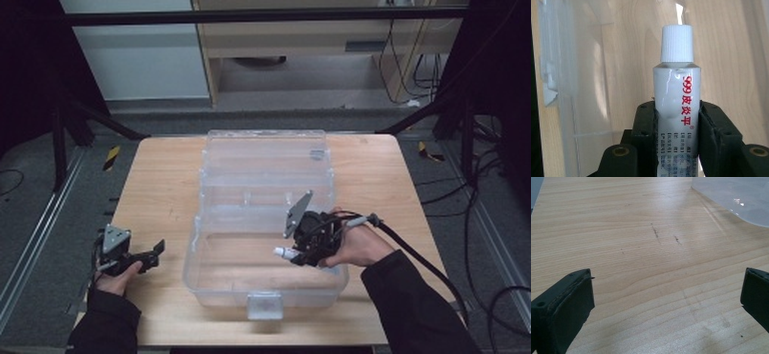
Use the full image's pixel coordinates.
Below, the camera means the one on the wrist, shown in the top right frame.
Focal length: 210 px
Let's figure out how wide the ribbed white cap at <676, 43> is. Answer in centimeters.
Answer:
1.4 centimeters
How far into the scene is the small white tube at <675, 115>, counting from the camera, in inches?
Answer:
3.6 inches
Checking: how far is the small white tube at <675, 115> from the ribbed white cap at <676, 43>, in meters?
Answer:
0.033 meters
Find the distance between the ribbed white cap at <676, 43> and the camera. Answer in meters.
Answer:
0.094 meters
